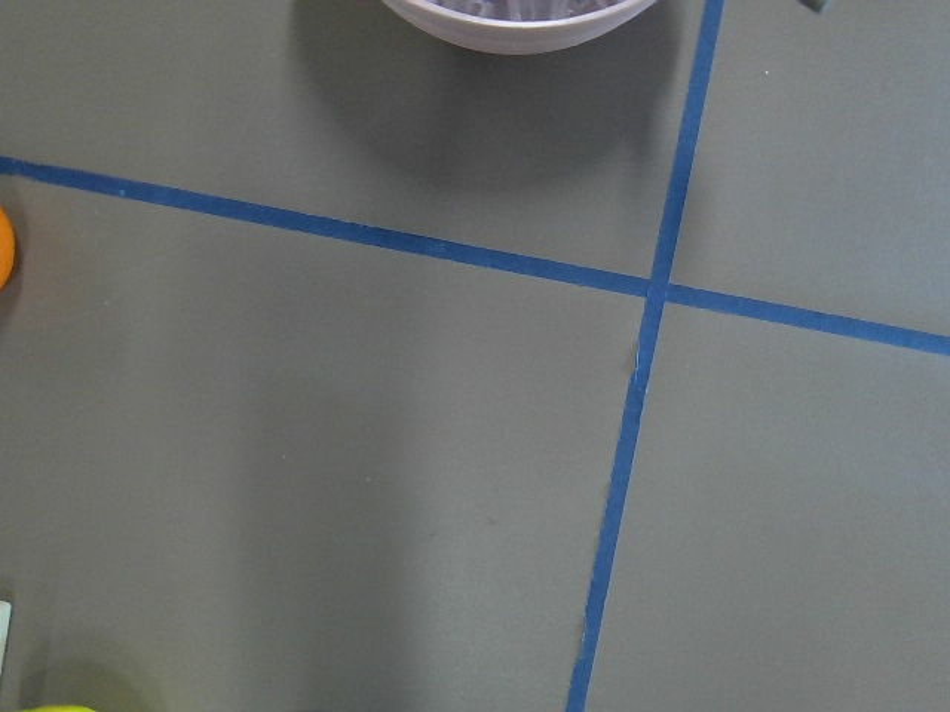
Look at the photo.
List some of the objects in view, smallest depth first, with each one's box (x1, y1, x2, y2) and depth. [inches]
white bowl: [383, 0, 656, 55]; 11.2 in
orange round object: [0, 208, 15, 289]; 13.7 in

